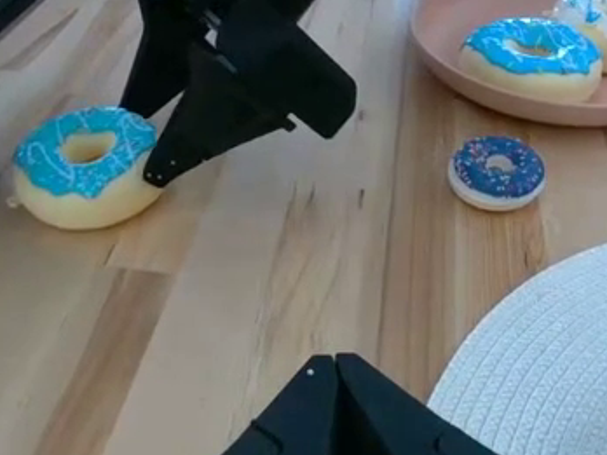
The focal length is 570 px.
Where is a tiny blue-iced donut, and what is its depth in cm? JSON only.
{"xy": [497, 171], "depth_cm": 29.0}
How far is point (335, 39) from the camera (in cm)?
41.9
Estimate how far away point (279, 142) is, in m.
0.338
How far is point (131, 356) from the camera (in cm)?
24.1
